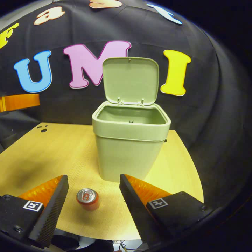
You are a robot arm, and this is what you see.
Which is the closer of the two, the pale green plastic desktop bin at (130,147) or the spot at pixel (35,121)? The pale green plastic desktop bin at (130,147)
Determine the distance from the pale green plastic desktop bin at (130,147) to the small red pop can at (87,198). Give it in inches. ~7.0 inches
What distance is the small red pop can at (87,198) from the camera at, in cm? ~20.2 centimetres
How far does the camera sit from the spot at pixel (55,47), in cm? ~37.5 centimetres
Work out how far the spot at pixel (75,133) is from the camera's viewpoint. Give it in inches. ~26.7 inches
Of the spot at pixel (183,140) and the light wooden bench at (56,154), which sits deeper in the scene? The spot at pixel (183,140)
